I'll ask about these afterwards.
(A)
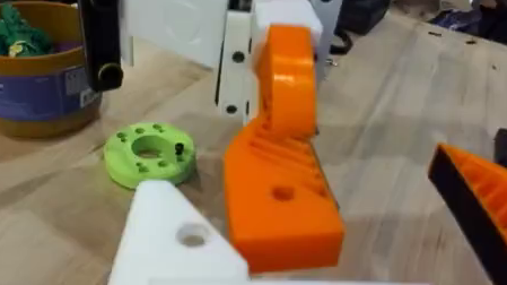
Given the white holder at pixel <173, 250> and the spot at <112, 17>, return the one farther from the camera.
spot at <112, 17>
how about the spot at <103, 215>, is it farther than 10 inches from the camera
Yes.
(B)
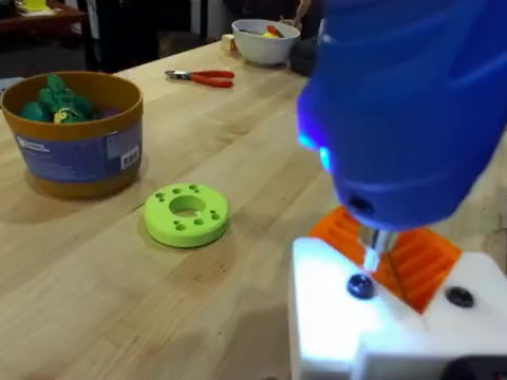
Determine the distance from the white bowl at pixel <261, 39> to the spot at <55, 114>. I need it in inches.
19.8
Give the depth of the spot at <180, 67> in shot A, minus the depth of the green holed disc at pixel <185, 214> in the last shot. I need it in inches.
6.4
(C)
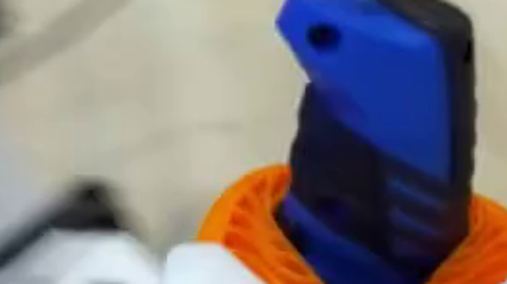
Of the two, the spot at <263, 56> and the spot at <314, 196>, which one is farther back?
spot at <263, 56>
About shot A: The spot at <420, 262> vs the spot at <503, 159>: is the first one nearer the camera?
Yes.
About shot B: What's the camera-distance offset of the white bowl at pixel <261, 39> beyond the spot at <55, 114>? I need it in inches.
15.2
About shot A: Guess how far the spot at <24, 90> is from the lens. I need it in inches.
14.7
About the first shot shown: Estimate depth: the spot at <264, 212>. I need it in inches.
5.7
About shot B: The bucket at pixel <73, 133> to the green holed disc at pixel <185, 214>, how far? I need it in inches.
5.3
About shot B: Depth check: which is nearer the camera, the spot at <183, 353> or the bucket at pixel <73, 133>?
spot at <183, 353>
